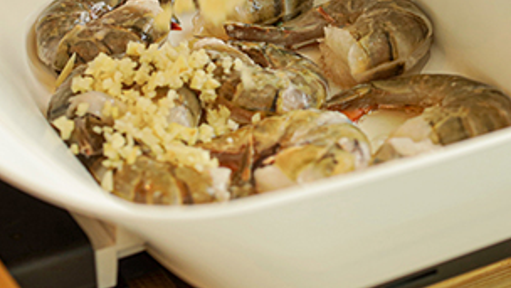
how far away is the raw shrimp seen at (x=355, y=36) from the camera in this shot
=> About 566 millimeters
